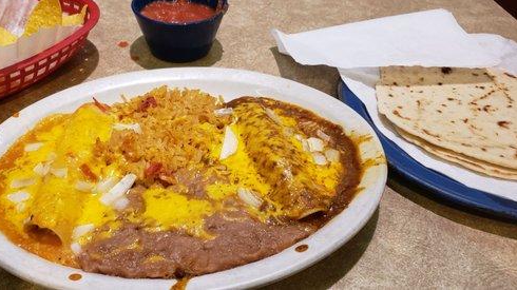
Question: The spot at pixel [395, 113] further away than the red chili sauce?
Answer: nope

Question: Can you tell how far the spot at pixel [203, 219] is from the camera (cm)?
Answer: 44.7 cm

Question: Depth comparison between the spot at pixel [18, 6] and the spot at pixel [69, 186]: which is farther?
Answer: the spot at pixel [18, 6]

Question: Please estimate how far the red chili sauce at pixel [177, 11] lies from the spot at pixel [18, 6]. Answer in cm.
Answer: 15.3 cm

